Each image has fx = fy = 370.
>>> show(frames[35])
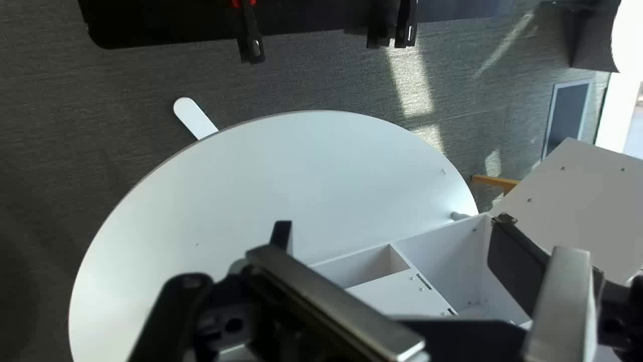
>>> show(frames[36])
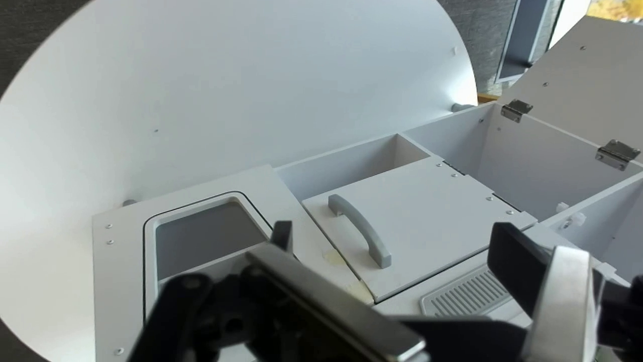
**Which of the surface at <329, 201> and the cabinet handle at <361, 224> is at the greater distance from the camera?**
The surface at <329, 201>.

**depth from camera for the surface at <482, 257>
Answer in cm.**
Approximately 41.1 centimeters.

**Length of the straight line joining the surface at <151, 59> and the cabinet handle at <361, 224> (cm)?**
Approximately 34.8 centimeters.

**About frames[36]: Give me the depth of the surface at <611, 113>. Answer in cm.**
Approximately 62.3 centimeters.

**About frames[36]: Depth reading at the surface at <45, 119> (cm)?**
Approximately 46.5 centimeters.

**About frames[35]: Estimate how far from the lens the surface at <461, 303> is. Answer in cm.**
Approximately 90.4 centimeters.

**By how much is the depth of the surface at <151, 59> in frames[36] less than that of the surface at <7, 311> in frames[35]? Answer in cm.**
94.5 centimeters.

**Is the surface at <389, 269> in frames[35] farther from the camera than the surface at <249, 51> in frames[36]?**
Yes.

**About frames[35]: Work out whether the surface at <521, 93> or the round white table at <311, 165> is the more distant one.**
The surface at <521, 93>.

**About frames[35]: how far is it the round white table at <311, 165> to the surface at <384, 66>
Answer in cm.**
Approximately 88.4 centimeters.

